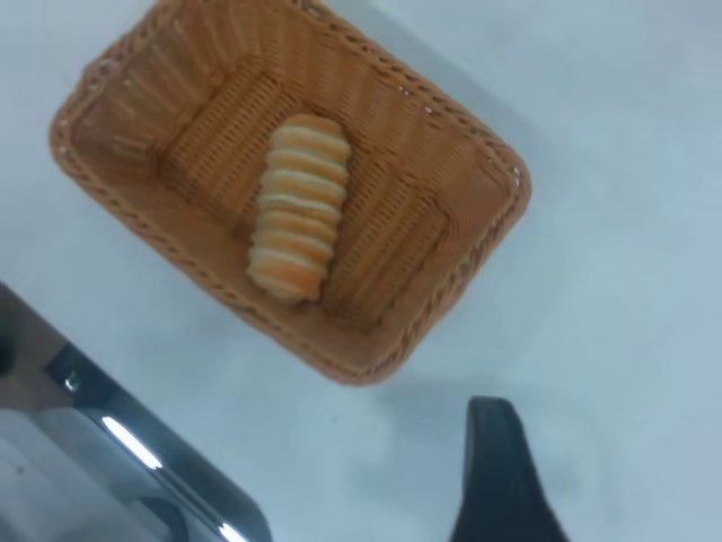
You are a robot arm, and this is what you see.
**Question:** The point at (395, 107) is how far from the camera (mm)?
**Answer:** 508 millimeters

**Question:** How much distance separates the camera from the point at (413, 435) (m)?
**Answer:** 0.532 meters

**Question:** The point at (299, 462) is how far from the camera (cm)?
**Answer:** 53.1 centimeters

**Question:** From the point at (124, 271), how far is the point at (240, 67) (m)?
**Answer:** 0.193 meters

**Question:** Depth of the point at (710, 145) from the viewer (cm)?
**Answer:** 56.3 centimeters

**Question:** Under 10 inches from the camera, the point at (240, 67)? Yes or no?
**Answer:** no

